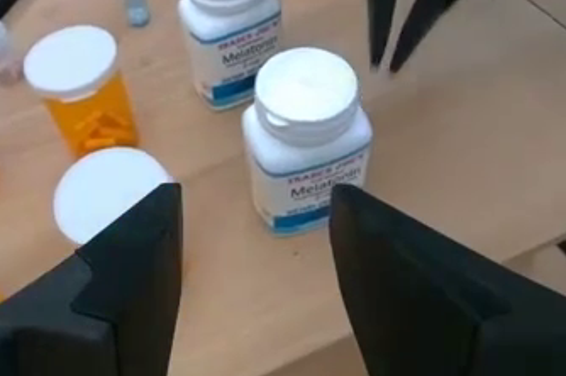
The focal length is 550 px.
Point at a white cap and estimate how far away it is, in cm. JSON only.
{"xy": [107, 182], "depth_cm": 21.1}
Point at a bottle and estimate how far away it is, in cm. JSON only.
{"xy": [307, 129], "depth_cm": 20.3}
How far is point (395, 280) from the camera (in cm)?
7.7
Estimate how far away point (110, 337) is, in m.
0.060
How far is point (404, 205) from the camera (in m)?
0.262
